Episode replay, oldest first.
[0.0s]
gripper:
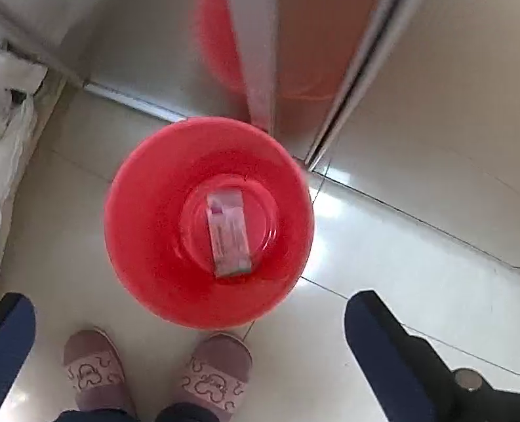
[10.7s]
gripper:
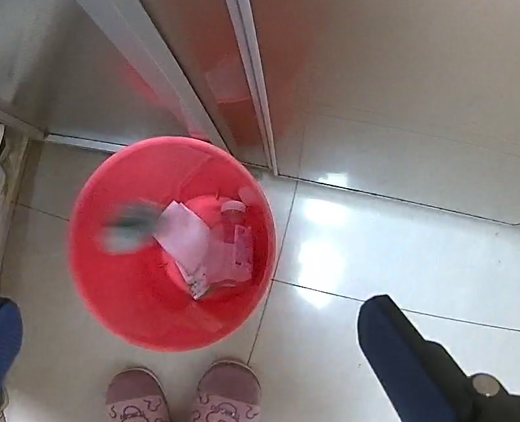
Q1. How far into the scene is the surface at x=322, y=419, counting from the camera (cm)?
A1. 57.1

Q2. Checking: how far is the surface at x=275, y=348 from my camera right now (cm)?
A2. 58.2

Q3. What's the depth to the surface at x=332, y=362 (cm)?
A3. 57.7

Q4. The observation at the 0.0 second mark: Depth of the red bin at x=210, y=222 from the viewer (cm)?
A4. 54.4

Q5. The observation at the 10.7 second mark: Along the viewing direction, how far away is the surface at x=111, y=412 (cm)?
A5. 56.1

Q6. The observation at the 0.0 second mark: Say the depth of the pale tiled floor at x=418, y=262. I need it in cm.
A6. 57.4

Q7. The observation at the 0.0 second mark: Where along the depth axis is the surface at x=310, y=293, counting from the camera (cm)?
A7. 59.6

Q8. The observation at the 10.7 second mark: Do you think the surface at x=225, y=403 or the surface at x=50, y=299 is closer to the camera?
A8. surface at x=225, y=403

